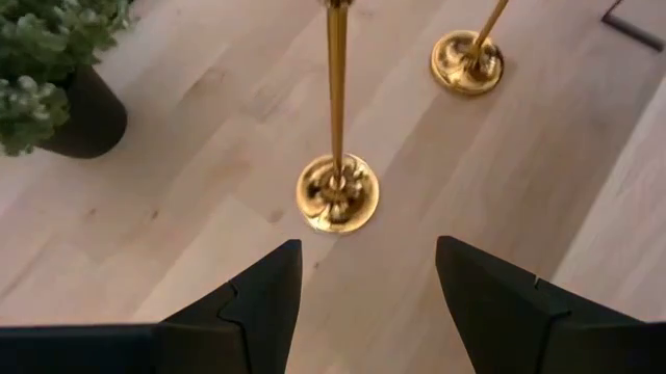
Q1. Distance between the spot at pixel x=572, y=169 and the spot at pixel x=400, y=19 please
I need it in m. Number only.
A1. 0.210

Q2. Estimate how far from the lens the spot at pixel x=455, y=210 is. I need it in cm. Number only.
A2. 27.6

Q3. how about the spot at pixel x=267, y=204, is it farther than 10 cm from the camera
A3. Yes.

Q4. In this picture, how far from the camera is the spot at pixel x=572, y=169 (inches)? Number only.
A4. 11.3

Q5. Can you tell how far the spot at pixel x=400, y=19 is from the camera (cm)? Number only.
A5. 32.9

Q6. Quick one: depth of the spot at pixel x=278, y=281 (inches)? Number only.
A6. 3.1

